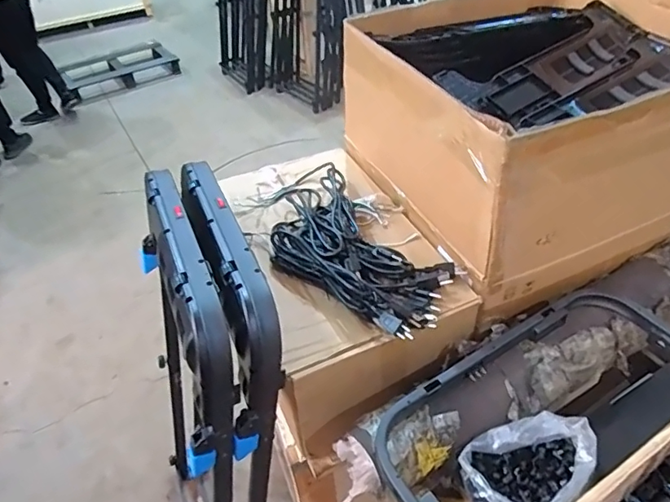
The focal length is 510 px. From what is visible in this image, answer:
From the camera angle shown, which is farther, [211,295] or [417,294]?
[417,294]

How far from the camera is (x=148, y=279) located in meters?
2.236

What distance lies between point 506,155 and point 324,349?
0.380m

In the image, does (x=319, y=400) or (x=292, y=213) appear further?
(x=292, y=213)

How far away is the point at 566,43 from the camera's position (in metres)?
0.976

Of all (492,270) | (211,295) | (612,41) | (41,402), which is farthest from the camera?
(41,402)

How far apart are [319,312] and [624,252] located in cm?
56.3

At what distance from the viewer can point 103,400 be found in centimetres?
181.0

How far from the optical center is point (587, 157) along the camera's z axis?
0.730 m

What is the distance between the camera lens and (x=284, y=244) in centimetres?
91.4

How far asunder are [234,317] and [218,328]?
37mm

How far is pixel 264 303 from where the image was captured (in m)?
0.705

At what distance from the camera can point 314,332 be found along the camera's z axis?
81.0 cm

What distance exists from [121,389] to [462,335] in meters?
1.414

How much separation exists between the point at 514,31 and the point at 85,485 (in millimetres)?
1763

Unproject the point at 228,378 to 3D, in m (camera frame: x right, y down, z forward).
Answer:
(-0.141, 0.169, 0.693)

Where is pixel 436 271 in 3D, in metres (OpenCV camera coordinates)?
(0.164, 0.032, 0.833)

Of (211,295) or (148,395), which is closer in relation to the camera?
(211,295)

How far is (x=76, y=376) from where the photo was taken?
183.4cm

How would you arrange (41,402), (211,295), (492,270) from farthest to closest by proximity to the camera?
(41,402)
(492,270)
(211,295)

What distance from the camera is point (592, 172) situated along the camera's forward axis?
0.760m

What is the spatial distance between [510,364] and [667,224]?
0.436 meters

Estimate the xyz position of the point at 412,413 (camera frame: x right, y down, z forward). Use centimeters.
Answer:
(10.9, 22.9, 74.0)
